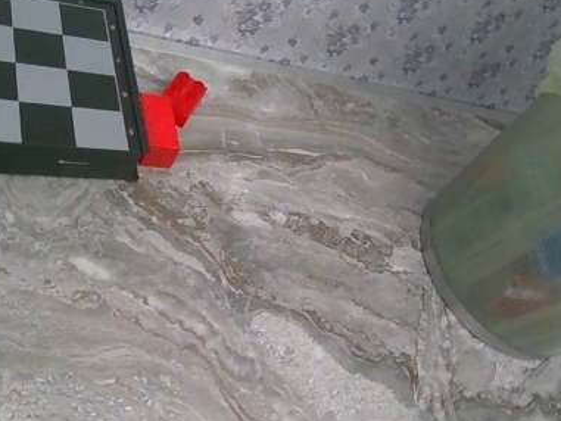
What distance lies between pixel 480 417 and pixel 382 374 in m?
0.109

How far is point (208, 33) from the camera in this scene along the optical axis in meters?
0.650

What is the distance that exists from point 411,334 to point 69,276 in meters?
0.313

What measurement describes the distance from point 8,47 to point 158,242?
0.196 metres

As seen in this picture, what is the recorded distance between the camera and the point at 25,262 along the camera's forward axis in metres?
0.412

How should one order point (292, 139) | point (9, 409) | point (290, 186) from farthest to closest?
1. point (292, 139)
2. point (290, 186)
3. point (9, 409)

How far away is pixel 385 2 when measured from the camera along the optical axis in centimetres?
67.2

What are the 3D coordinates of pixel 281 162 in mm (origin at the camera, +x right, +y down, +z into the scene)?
(1, -47, 592)

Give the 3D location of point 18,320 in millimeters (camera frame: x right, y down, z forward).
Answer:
(-182, 76, 387)

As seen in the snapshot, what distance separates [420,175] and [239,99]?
0.229 m

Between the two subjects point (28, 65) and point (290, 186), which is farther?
point (290, 186)

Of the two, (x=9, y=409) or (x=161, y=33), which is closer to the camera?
(x=9, y=409)

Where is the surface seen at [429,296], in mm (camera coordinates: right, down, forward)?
(148, 87, 581)

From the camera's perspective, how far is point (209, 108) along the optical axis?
1.930 feet

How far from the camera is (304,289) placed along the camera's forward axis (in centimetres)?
51.5

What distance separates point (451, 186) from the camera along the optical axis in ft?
1.999

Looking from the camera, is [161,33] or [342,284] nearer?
[342,284]

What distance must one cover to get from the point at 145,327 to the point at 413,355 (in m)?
0.251

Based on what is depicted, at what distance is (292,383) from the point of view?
1.500 ft

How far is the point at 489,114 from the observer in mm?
841

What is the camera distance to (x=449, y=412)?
0.513 meters

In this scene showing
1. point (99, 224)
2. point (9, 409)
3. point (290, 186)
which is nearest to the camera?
point (9, 409)

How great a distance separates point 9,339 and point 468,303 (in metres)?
0.415
